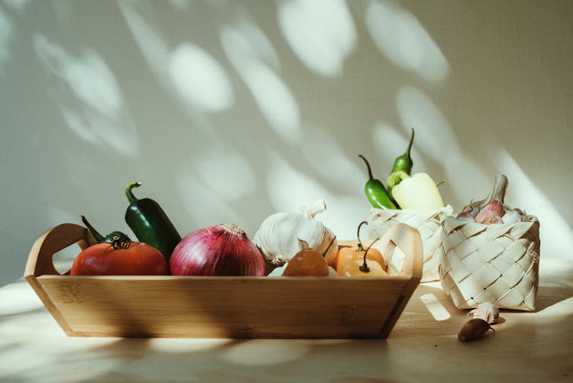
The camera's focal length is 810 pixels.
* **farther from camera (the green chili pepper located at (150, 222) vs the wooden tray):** green chili pepper
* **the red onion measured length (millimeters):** 77
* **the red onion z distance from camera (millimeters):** 689
